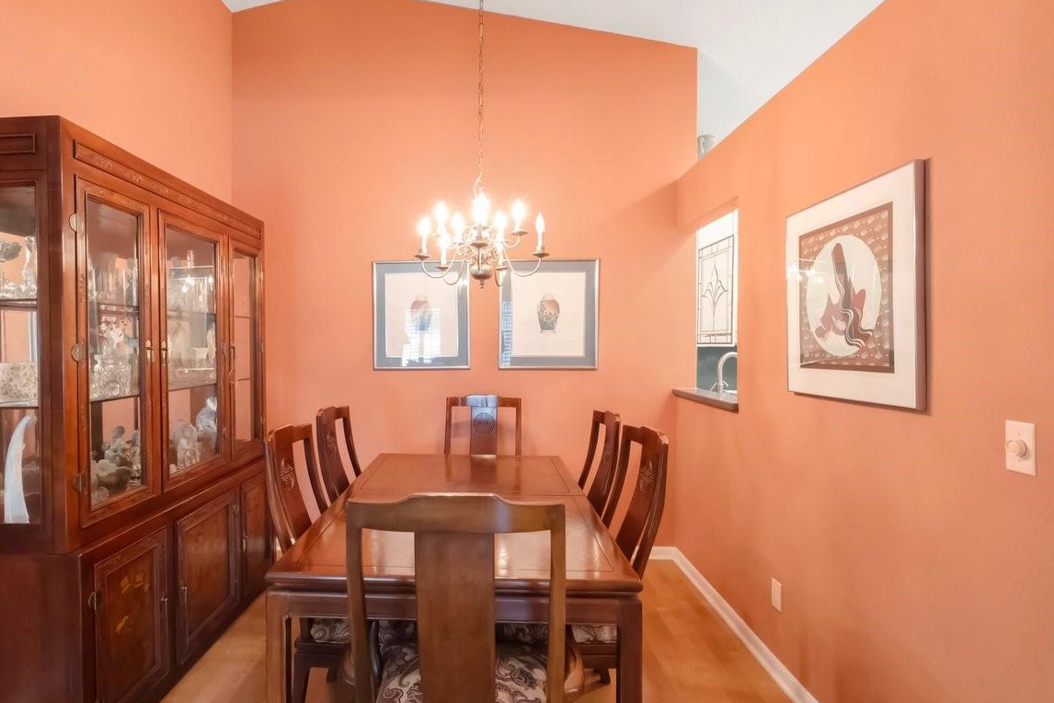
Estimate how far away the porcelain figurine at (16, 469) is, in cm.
188.7
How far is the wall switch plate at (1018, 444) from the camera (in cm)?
134.5
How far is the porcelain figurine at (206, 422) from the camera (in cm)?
283.4
